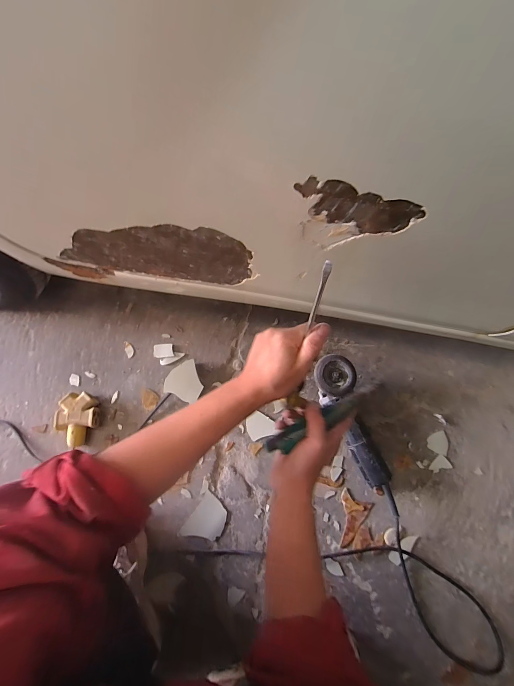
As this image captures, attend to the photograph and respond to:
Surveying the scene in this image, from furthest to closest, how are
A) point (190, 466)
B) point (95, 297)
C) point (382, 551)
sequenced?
point (95, 297), point (382, 551), point (190, 466)

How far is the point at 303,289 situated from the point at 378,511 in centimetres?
54.0

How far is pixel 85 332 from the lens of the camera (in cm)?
76.2

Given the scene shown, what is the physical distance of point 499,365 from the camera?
74.2 centimetres

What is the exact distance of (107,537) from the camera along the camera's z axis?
0.28 meters

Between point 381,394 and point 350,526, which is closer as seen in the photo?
point 350,526

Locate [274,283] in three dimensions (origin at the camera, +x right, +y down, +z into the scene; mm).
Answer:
(47, -158, 796)

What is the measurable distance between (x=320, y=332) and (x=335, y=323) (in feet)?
1.48

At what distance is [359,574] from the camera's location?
23.90 inches

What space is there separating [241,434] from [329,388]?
0.750ft

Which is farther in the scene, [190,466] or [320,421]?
[320,421]

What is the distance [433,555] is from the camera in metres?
0.62

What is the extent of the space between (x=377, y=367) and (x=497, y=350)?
0.30 metres

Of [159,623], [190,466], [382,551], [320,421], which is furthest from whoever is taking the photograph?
[382,551]

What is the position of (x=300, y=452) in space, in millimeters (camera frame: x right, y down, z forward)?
(54, 136, 372)

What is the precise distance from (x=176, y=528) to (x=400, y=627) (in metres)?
0.47

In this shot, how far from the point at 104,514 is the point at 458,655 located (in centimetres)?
73.0

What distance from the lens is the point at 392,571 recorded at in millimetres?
607

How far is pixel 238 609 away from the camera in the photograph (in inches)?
22.53

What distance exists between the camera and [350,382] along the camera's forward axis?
2.075 ft

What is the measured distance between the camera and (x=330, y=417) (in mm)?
408

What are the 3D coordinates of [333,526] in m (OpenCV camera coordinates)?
(0.161, 0.387, 0.634)

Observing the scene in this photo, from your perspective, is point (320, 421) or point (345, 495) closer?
point (320, 421)
